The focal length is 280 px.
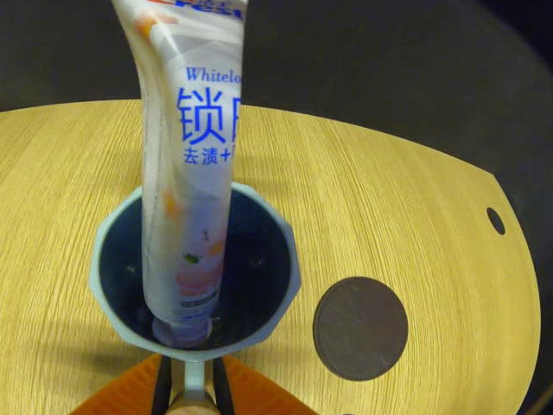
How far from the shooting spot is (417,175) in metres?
0.404

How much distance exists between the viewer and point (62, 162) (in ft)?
0.771

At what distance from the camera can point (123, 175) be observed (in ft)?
0.818

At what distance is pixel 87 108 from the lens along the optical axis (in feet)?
0.956

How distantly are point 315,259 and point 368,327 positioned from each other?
0.089 meters

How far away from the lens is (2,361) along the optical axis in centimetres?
10.2

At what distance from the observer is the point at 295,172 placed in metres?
0.321

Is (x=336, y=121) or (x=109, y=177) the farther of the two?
(x=336, y=121)

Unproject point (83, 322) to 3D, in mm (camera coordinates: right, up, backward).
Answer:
(-143, -100, -155)

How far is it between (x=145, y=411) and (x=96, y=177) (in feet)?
0.834

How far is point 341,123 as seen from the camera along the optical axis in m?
0.417

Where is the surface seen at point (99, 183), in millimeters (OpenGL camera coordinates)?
(-173, 32, -235)

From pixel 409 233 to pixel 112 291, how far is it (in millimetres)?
327

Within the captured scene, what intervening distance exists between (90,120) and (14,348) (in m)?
0.314

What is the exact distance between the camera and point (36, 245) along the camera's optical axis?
173 mm

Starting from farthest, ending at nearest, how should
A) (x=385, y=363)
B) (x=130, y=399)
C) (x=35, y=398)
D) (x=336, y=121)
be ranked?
(x=336, y=121) > (x=385, y=363) > (x=35, y=398) > (x=130, y=399)

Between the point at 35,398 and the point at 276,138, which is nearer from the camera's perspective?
the point at 35,398

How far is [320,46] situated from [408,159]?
240 mm

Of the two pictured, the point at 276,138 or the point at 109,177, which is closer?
the point at 109,177

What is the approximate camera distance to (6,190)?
0.192 m

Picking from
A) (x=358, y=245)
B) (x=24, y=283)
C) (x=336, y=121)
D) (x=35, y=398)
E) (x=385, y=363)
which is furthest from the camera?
(x=336, y=121)

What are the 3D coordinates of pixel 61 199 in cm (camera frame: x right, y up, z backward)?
(-20.5, 1.6, -21.0)

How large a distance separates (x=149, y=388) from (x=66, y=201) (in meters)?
0.221
